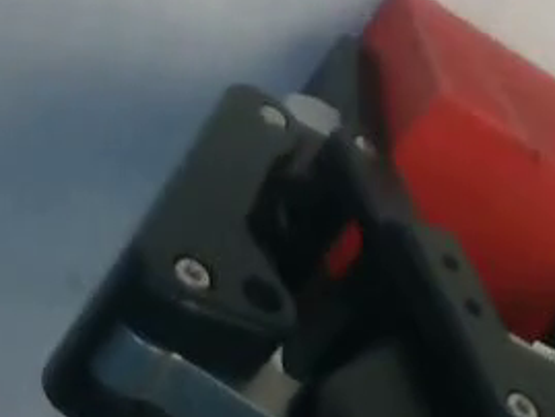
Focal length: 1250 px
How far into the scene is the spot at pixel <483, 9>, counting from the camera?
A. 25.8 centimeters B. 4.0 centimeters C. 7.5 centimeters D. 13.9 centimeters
A
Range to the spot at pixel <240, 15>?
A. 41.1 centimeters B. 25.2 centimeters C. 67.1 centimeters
B
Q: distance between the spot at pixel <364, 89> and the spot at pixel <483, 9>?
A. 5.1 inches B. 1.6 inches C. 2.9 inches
B
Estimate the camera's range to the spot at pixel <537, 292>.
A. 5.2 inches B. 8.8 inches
B
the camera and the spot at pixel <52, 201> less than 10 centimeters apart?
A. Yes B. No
B
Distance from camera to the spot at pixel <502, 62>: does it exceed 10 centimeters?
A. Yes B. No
A
